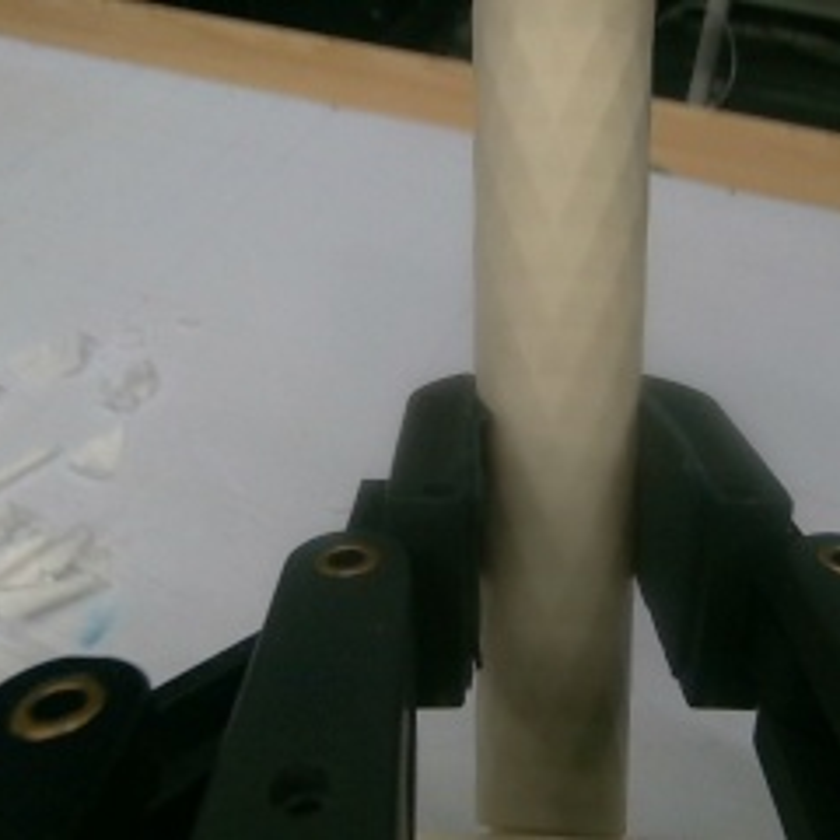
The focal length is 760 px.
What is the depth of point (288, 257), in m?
0.310
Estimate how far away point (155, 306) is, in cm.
29.4
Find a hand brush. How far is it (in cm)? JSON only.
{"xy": [558, 264], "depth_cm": 8.7}
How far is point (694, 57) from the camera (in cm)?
152.2
